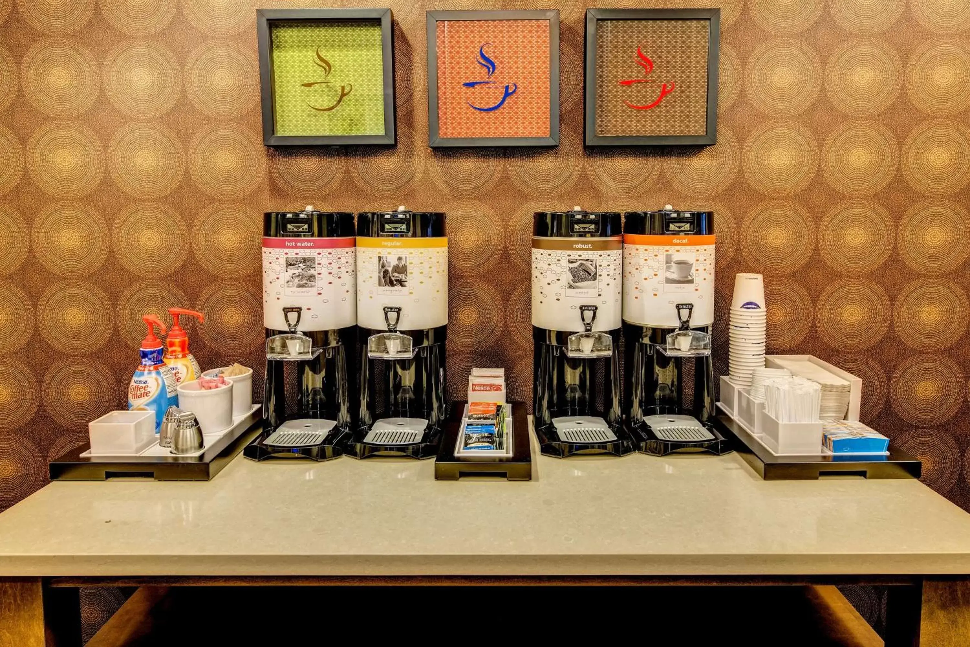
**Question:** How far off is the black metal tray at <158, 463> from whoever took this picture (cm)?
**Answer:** Approximately 195.9 cm

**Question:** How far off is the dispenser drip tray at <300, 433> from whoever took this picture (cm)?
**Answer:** Approximately 218.0 cm

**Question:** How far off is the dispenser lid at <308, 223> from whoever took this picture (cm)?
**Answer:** Approximately 211.5 cm

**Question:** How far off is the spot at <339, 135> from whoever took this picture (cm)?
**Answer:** Approximately 236.8 cm

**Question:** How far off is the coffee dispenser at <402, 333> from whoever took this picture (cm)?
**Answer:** Approximately 213.0 cm

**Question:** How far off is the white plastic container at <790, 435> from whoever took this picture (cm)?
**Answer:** Approximately 199.2 cm

